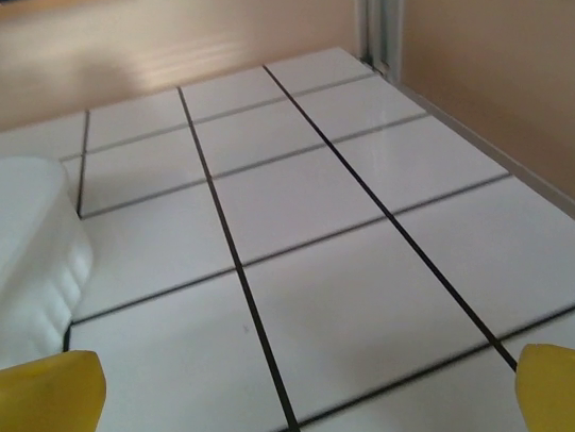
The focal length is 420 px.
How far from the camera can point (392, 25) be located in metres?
0.48

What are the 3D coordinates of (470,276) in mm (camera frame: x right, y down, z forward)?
(98, 32, 222)

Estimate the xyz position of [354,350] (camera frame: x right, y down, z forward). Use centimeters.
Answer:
(3.2, 6.4, 19.9)

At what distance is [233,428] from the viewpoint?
0.588 ft

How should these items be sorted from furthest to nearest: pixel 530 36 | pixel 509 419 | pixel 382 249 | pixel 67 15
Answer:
pixel 67 15
pixel 530 36
pixel 382 249
pixel 509 419

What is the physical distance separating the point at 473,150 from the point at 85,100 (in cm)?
39.7

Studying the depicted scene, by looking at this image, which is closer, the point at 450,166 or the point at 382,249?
the point at 382,249

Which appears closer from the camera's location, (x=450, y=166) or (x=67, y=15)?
(x=450, y=166)

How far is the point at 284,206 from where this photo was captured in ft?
0.94

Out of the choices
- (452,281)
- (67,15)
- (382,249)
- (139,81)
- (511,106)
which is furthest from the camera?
(139,81)

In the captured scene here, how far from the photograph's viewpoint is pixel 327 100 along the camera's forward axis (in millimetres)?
400

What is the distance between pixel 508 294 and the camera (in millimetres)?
210

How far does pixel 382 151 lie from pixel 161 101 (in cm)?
25.3

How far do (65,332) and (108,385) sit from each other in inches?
1.92

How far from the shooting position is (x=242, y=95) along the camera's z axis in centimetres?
43.3

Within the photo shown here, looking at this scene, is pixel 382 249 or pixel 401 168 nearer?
pixel 382 249

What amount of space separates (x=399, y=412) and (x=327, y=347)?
0.143ft

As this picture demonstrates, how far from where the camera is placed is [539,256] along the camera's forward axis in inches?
8.85

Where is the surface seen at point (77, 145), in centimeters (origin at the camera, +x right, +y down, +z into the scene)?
(-19.9, -6.7, 39.9)

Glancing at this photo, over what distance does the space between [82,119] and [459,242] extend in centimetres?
39.1

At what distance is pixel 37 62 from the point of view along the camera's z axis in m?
0.42

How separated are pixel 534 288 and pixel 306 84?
0.30 metres

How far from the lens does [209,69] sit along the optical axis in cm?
48.2
